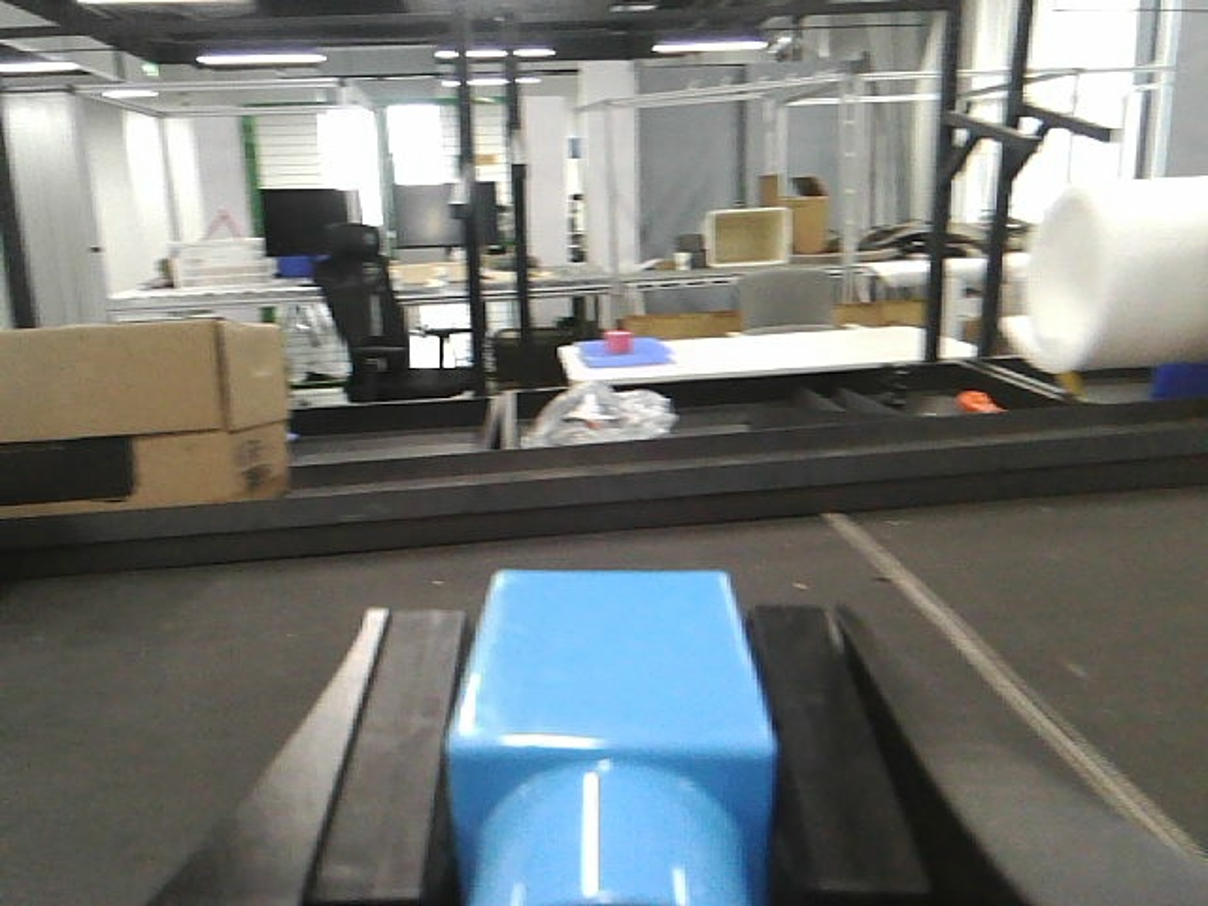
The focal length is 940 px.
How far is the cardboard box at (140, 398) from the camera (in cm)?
110.0
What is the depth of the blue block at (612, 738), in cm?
8.1
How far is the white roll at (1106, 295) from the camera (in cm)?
143.1
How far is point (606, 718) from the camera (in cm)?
8.3
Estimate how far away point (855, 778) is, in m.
0.086
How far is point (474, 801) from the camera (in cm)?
8.0
